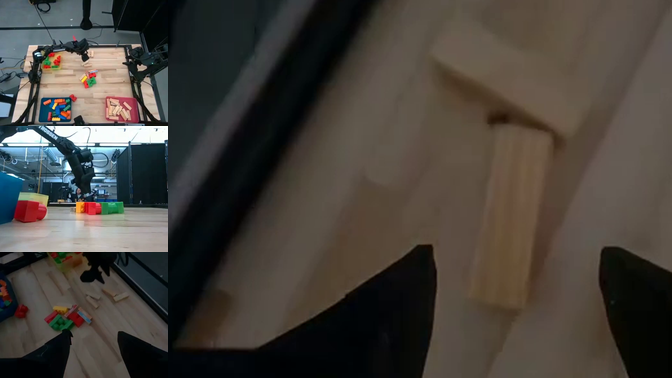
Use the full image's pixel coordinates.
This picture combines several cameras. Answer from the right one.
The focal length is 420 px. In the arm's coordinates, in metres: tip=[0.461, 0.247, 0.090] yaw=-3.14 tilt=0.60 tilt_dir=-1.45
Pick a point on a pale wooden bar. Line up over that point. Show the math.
Pale wooden bar: pixel (510, 213)
Where the gripper would land: (522, 280)
Error right in the image ≈ -0.006 m
Error up in the image ≈ 0.030 m
Image right, in the arm's axes = (cos(yaw), sin(yaw)) = (cos(-3.14), sin(-3.14)) = (-1.000, -0.002)
Image up, in the arm's axes = (-sin(yaw), cos(yaw)) = (0.002, -1.000)
Move = error right × image right + error up × image up = -0.006 × (-1.000, -0.002) + 0.030 × (0.002, -1.000) = (0.006, -0.030) m
Goal = tip + move = (0.461, 0.247) + (0.006, -0.030) = (0.467, 0.217) m
Length of the move = √(0.006² + (-0.030)²) = 0.031 m
Lined up to begin with (within 0.02 m)? 0.031 ≥ 0.02, so no
